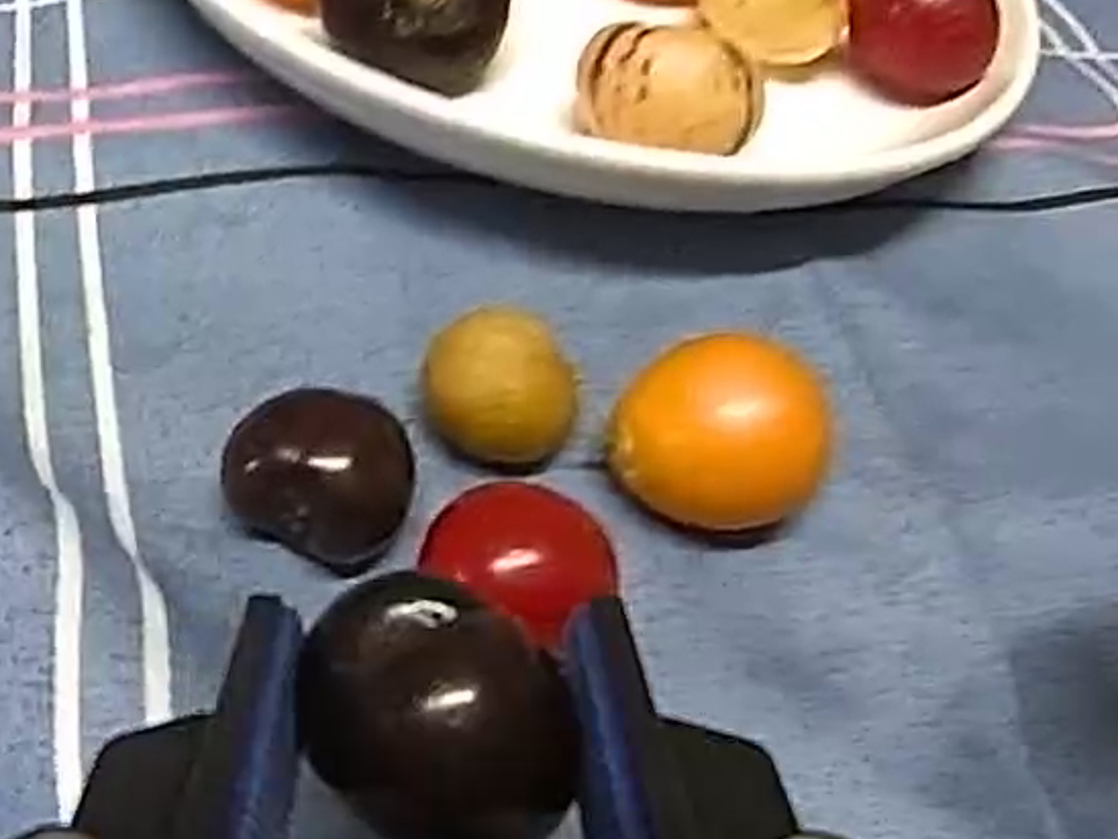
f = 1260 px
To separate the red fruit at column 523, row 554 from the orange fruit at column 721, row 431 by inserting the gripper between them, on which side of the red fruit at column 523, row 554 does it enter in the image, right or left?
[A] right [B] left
[A] right
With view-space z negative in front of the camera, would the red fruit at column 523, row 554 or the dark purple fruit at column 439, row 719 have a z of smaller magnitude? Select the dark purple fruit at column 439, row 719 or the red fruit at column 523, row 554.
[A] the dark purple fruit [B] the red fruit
[A] the dark purple fruit
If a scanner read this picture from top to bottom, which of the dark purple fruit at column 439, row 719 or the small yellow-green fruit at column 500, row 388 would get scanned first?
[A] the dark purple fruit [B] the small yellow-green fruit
[B] the small yellow-green fruit
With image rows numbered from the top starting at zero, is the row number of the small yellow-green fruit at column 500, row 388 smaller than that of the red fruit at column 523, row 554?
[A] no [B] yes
[B] yes
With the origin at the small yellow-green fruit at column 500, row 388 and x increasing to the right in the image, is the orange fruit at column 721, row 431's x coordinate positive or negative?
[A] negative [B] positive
[B] positive
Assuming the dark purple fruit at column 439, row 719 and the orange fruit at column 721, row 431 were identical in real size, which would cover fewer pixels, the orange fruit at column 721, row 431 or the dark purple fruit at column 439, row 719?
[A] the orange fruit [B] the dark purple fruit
[A] the orange fruit
